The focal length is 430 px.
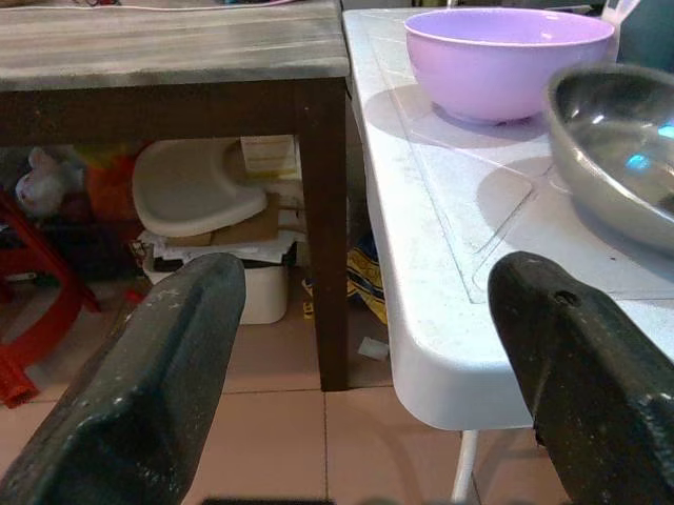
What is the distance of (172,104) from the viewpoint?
499mm

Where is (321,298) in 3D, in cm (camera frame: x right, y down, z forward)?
(-3.3, 8.2, 75.7)

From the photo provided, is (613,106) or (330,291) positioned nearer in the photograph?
(613,106)

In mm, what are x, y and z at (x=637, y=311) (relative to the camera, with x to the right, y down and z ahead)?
(117, 24, 167)

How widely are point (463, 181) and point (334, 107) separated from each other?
307mm

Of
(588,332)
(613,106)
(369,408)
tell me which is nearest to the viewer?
(588,332)

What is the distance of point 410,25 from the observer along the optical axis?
323mm

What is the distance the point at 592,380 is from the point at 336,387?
0.917 m

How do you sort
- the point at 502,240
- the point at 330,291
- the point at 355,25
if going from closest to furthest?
the point at 502,240 → the point at 355,25 → the point at 330,291

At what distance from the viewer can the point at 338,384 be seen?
0.931m

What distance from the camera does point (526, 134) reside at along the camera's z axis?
292mm

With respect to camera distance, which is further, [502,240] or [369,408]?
[369,408]

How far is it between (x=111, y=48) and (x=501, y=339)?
23.77 inches

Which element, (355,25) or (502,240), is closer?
(502,240)

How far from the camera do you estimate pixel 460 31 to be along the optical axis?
1.130 feet

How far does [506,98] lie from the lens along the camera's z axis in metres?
0.278

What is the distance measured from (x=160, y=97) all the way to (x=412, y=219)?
39.7cm

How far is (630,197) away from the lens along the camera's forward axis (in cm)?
16.8

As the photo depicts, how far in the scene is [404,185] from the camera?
248 millimetres

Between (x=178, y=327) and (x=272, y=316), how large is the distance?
3.335ft

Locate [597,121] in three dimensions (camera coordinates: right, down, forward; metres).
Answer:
(0.150, -0.076, 0.248)

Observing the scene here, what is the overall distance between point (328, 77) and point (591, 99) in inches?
12.07

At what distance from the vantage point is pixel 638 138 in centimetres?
24.3
